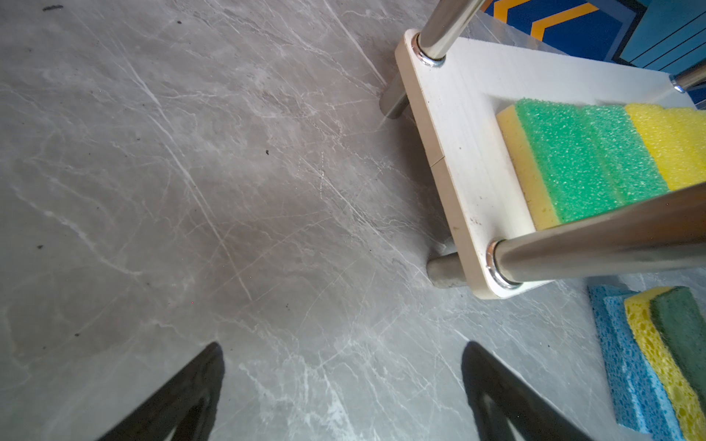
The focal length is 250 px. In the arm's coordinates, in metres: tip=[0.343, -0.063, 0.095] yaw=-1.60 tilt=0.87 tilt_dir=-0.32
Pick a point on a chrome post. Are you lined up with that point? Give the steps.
Chrome post: at (636, 250)
Spot straight below the gripper: (302, 339)
Offset right in the picture ≈ 0.107 m
Offset up in the picture ≈ 0.036 m
Picture right, in the arm's axes = (cos(yaw), sin(yaw)) = (cos(-1.60), sin(-1.60)) = (-0.029, -1.000)
Picture up, in the arm's axes = (-sin(yaw), cos(yaw)) = (1.000, -0.029)
Move = offset right × picture right + offset up × picture up = 0.107 × (-0.029, -1.000) + 0.036 × (1.000, -0.029) = (0.033, -0.108) m
Goal = tip + move = (0.343, -0.063) + (0.033, -0.108) = (0.376, -0.171) m
Distance to move = √(0.033² + (-0.108)²) = 0.113 m
Lined up (within 0.02 m)? 0.113 ≥ 0.02, so no
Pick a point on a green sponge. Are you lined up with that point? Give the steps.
Green sponge: at (628, 164)
Spot straight below the gripper: (302, 339)
Offset right in the picture ≈ 0.253 m
Offset up in the picture ≈ 0.123 m
Picture right, in the arm's axes = (cos(yaw), sin(yaw)) = (cos(-1.60), sin(-1.60)) = (-0.029, -1.000)
Picture up, in the arm's axes = (-sin(yaw), cos(yaw)) = (1.000, -0.029)
Move = offset right × picture right + offset up × picture up = 0.253 × (-0.029, -1.000) + 0.123 × (1.000, -0.029) = (0.116, -0.257) m
Goal = tip + move = (0.343, -0.063) + (0.116, -0.257) = (0.459, -0.320) m
Distance to move = √(0.116² + (-0.257)²) = 0.282 m
Lined up (within 0.02 m)? 0.282 ≥ 0.02, so no
